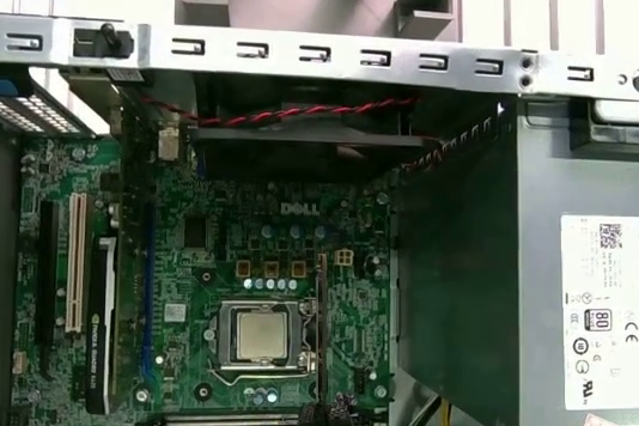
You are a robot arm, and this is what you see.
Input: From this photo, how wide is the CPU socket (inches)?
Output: ~2.3 inches
